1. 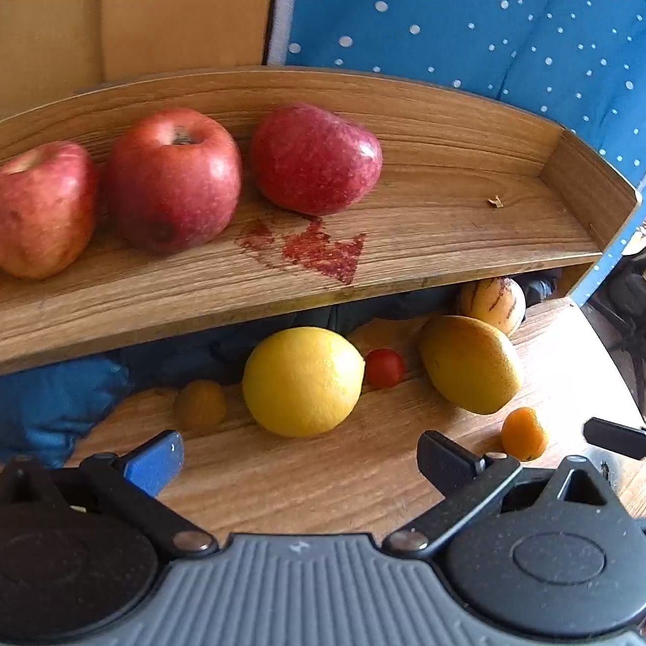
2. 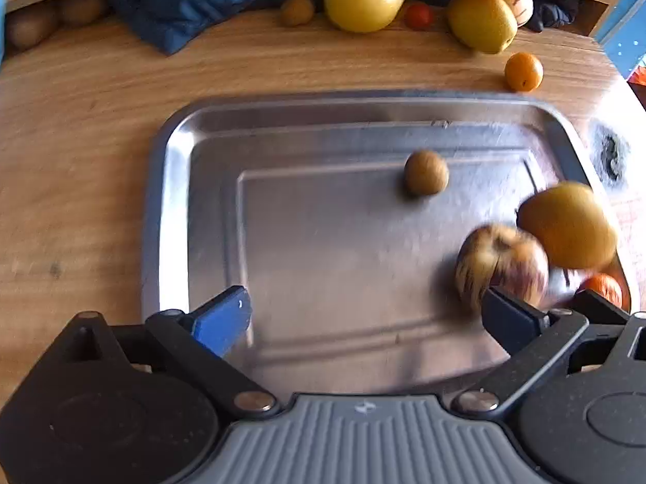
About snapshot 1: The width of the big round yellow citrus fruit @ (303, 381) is 0.058 m.
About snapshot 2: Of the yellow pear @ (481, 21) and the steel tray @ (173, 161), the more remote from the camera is the yellow pear.
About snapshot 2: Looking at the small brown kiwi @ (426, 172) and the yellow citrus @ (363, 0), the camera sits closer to the small brown kiwi.
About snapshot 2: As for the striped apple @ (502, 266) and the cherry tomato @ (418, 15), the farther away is the cherry tomato.
